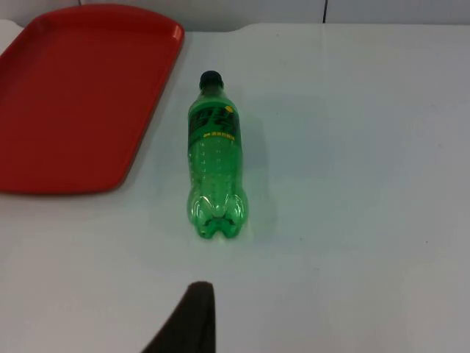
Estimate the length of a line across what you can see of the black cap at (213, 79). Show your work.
Actual size: about 2.6 cm
Opposite edges: (200, 79), (221, 79)
Size in pixels = 221 - 200 = 21 px
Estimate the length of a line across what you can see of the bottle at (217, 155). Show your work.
Actual size: about 5.8 cm
Opposite edges: (188, 155), (241, 155)
Size in pixels = 241 - 188 = 53 px
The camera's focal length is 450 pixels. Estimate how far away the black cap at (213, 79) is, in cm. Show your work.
Distance from the camera = focal length * actual size / size in pixels = 450 * 2.6 / 21 = 55.7 cm
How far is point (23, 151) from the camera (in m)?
0.549
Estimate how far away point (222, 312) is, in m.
0.411
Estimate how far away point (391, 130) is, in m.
0.564
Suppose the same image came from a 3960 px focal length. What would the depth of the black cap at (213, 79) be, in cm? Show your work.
Distance from the camera = focal length * actual size / size in pixels = 3960 * 2.6 / 21 = 490.3 cm
